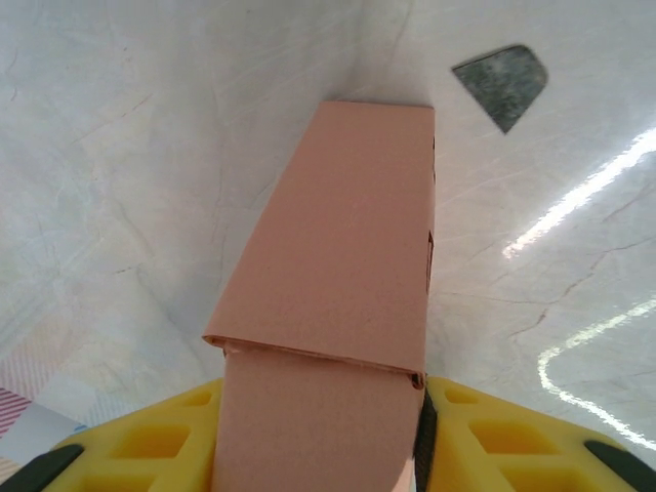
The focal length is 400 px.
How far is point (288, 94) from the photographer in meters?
0.148

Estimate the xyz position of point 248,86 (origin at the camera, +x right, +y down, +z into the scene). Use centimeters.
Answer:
(-2.8, -6.0, 15.1)

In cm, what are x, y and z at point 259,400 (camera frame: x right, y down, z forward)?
(-1.1, 2.6, 6.9)

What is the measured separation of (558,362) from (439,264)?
8.8 cm

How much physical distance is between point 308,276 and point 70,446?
0.048 metres

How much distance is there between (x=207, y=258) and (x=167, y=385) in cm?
23.1

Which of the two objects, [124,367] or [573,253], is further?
[124,367]

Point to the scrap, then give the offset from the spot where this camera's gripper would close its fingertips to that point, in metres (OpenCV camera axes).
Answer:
(502, 80), offset (0.054, -0.087, 0.031)

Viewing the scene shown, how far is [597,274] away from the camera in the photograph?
0.534 feet

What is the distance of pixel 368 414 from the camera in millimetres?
67

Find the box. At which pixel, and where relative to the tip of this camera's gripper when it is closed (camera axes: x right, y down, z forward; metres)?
(349, 246), offset (0.004, -0.035, -0.007)

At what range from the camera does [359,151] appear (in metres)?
0.114

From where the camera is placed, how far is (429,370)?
0.803 ft

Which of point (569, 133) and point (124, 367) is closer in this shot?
point (569, 133)

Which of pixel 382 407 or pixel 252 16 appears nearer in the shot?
pixel 382 407

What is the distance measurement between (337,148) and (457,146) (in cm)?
5.3

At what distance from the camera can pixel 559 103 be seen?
4.88 inches

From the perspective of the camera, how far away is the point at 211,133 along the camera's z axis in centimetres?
17.1

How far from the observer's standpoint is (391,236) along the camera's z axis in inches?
3.48
